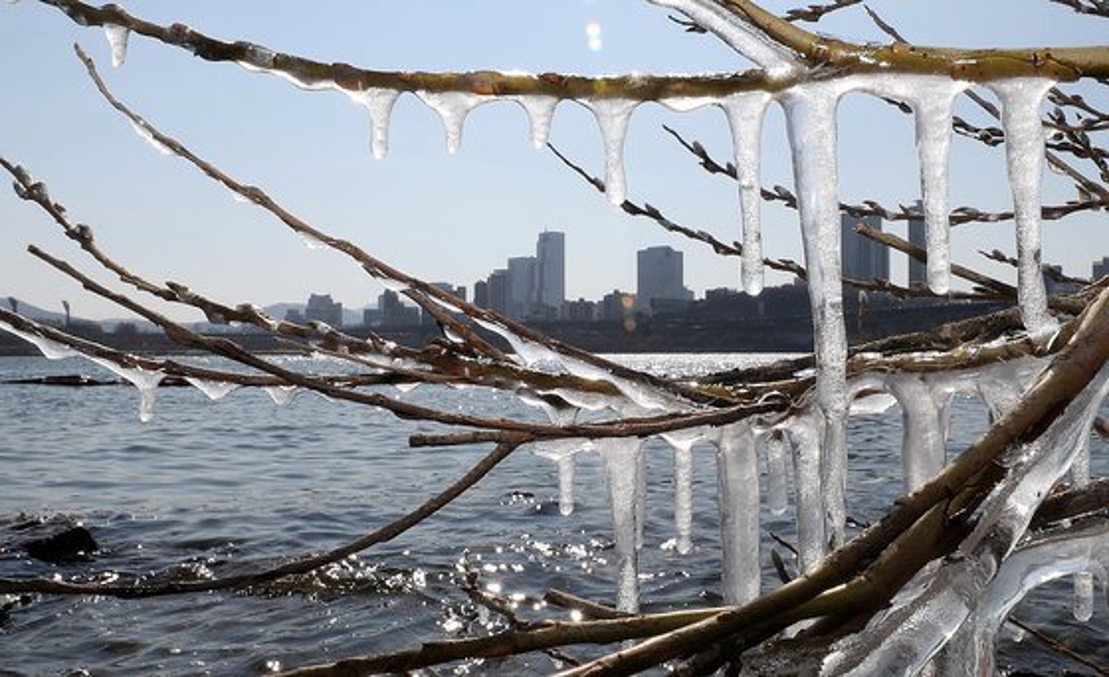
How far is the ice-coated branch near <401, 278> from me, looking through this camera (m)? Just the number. 0.803
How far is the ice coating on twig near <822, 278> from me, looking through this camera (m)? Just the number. 0.768
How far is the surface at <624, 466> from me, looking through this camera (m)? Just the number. 1.019
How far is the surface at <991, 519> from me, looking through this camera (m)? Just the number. 0.632
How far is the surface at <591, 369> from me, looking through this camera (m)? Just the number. 0.837
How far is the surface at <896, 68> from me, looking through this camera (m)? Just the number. 0.683
